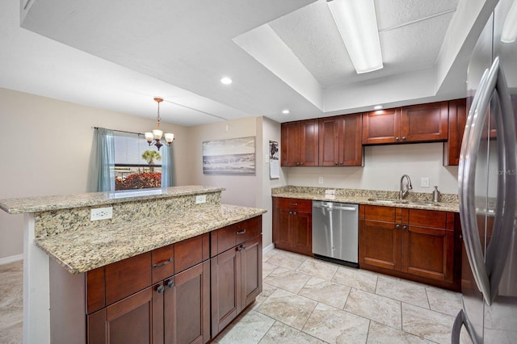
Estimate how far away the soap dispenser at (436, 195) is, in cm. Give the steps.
Opposite edges: (436, 185), (436, 202)
Physical size ≈ 22.2 cm
Size in pixels = 202 - 185 = 17 px
Focal length ≈ 210 px
Depth = focal length · physical size / size in pixels = 210 · 22.2 / 17 = 274.2 cm
